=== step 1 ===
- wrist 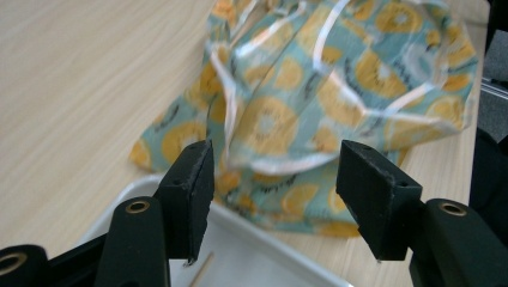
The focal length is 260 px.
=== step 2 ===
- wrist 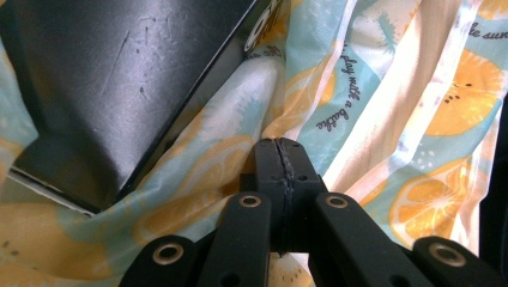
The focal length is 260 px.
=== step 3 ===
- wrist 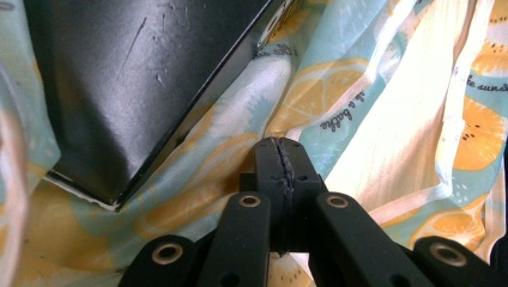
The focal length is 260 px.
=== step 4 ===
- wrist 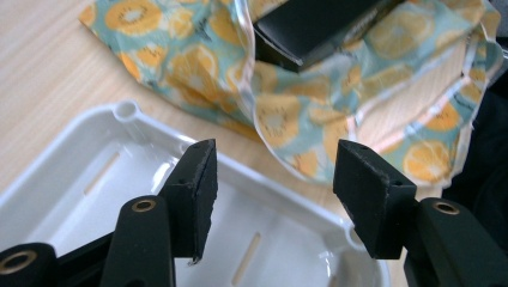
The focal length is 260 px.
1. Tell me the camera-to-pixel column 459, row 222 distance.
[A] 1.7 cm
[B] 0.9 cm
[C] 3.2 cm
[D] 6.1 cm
D
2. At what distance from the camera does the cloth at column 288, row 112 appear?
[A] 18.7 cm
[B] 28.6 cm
A
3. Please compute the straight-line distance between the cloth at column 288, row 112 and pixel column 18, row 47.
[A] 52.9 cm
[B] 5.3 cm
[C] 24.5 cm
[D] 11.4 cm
C
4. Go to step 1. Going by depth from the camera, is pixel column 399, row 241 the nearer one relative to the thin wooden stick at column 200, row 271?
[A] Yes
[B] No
A
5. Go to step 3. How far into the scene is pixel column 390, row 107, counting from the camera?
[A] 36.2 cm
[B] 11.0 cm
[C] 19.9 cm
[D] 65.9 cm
B
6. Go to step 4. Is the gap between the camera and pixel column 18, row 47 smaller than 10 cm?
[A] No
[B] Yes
A
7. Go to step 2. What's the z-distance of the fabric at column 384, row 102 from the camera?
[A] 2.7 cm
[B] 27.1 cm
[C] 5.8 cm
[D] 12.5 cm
D
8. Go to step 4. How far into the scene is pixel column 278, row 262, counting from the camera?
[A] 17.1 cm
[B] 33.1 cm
A
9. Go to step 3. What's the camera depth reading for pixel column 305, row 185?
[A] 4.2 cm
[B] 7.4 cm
B
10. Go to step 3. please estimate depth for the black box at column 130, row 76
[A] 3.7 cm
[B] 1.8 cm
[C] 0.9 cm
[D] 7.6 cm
D
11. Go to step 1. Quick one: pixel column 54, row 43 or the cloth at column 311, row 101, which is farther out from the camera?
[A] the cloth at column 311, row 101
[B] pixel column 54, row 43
B
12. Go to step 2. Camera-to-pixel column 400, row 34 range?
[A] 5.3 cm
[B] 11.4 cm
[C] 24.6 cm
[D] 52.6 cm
B
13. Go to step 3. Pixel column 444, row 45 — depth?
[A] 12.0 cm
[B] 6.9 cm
A
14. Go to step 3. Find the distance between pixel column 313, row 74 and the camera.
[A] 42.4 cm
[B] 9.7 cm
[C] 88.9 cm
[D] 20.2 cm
B
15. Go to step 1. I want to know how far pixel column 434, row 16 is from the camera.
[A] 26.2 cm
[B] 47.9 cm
A
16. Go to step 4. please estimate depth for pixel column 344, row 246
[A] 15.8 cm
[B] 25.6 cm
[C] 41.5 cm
A
